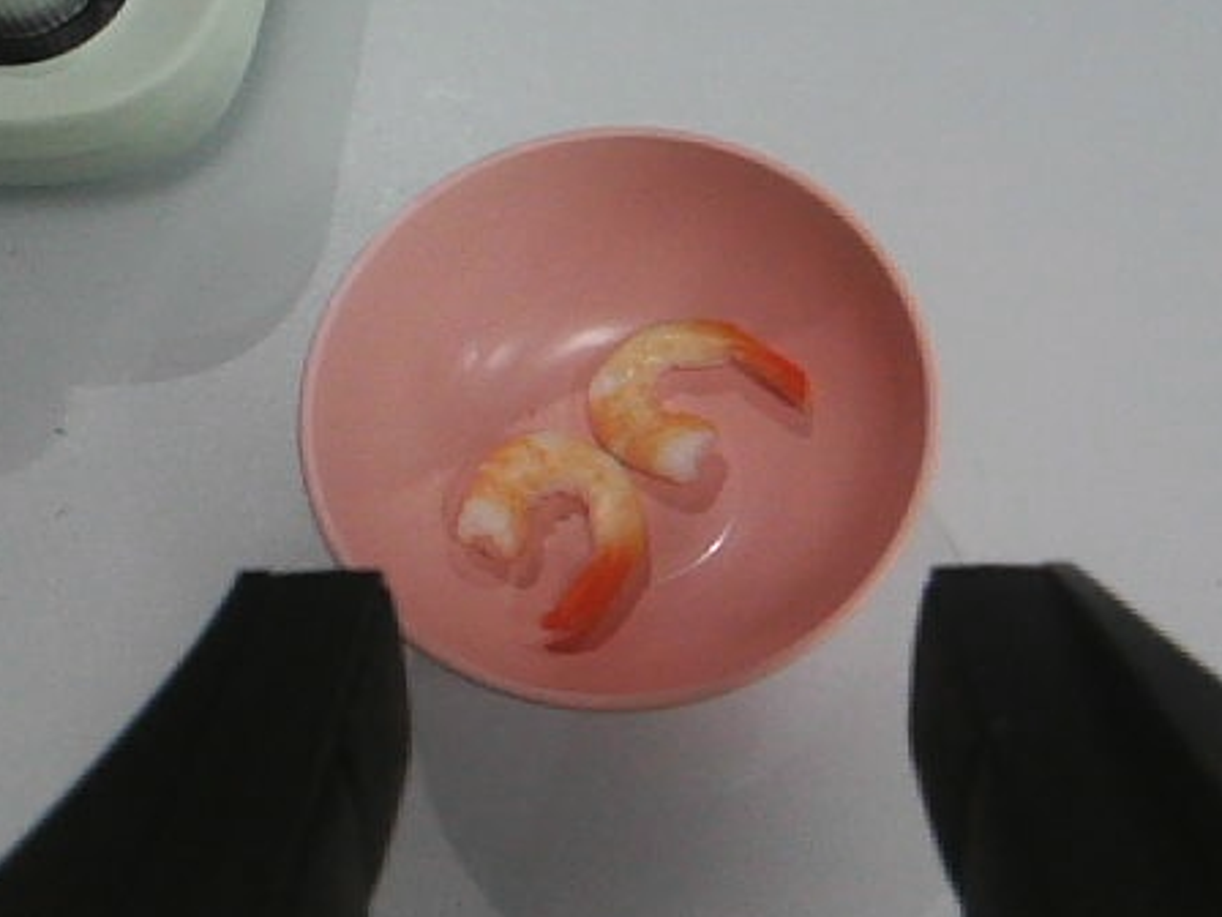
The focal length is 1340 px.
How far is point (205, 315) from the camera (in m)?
0.37
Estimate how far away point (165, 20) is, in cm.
34.2
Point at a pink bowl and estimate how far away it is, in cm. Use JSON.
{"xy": [467, 326], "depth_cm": 33.5}
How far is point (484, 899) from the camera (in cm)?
29.6
